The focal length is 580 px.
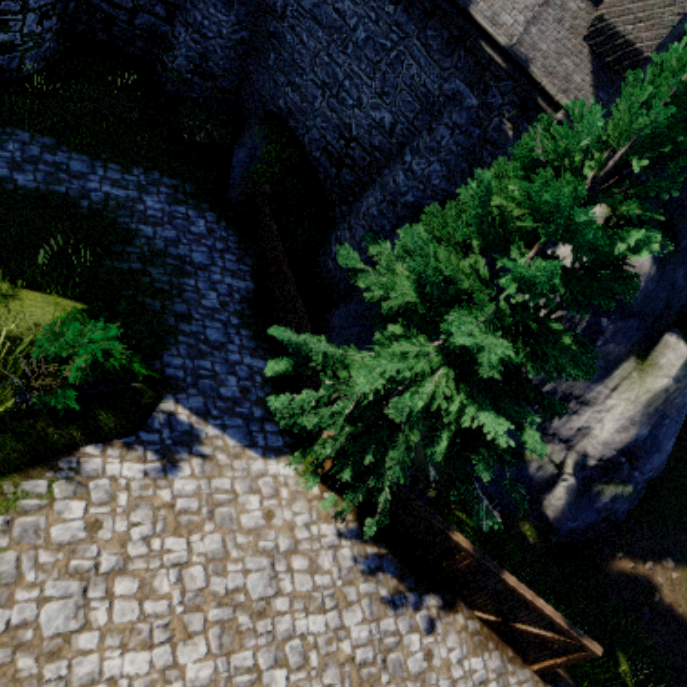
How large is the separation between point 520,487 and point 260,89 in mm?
14463

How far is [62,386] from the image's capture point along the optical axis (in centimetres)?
1006

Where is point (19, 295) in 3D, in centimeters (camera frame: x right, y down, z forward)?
(-631, -106, 1274)

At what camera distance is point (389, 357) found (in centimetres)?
957

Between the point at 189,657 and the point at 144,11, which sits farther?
the point at 144,11

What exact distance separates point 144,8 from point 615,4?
1449 cm

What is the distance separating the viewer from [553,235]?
778 centimetres

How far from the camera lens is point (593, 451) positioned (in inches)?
568

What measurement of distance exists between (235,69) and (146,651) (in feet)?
51.9

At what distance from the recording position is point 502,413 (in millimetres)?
9268

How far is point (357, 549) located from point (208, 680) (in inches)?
134

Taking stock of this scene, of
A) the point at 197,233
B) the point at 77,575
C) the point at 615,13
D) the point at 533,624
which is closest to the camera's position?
the point at 77,575

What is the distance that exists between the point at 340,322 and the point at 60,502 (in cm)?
823

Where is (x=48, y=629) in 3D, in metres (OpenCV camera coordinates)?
(-3.65, 3.59, 8.50)

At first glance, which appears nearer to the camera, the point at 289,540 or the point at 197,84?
the point at 289,540

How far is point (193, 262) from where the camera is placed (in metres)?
15.3

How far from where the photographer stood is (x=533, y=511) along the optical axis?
51.8ft

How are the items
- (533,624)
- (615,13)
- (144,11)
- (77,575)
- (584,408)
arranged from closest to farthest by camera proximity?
(77,575) → (615,13) → (533,624) → (584,408) → (144,11)

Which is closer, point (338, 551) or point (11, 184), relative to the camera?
point (338, 551)

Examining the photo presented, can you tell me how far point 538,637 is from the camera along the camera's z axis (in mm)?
11612

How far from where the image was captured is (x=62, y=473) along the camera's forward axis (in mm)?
9652

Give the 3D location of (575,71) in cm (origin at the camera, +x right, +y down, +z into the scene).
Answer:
(491, -576, 1121)

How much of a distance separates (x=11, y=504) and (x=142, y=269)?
21.6 ft
